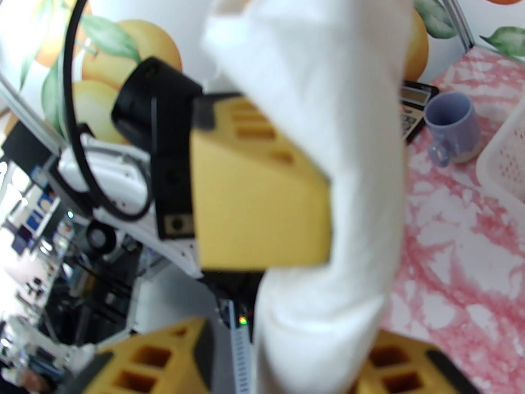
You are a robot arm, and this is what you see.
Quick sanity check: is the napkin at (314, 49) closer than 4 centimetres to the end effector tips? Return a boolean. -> False
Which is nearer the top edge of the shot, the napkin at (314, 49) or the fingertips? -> The napkin at (314, 49)
